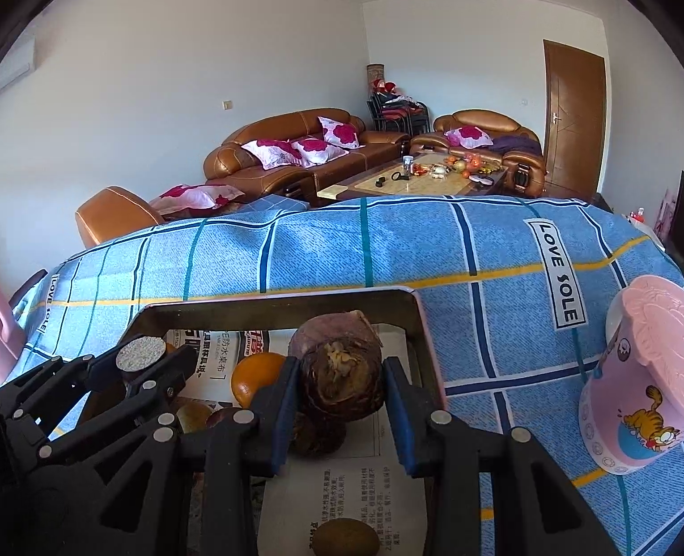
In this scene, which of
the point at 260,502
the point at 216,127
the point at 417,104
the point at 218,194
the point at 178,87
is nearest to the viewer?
the point at 260,502

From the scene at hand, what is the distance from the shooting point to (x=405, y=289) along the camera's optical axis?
15.5cm

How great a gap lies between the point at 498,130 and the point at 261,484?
3.649 meters

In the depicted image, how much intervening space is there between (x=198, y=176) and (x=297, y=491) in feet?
8.482

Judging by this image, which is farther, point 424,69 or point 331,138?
point 424,69

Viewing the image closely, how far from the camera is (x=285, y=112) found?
8.467 feet

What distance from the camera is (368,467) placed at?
114 millimetres

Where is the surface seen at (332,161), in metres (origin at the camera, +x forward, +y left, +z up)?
(2.211, 0.082, 1.000)

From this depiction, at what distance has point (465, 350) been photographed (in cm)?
16.4

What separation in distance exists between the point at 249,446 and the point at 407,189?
138.9 cm

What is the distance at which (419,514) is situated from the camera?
8.8cm

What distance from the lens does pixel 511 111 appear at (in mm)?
2637

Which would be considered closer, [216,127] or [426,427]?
[426,427]

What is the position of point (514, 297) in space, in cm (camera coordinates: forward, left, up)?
(17.0, -12.5, -1.3)

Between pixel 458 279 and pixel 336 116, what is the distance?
3226 mm

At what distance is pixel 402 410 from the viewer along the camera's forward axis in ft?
0.255

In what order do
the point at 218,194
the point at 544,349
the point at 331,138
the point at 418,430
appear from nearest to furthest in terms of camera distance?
1. the point at 418,430
2. the point at 544,349
3. the point at 218,194
4. the point at 331,138

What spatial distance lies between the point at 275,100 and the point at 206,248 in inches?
116.52

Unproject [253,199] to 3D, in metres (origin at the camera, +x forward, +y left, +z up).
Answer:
(1.688, 0.573, 0.518)

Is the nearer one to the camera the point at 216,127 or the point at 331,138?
the point at 216,127

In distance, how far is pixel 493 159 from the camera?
220.0 centimetres

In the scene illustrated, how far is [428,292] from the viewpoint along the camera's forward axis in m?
0.187

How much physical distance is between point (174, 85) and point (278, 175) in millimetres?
1370
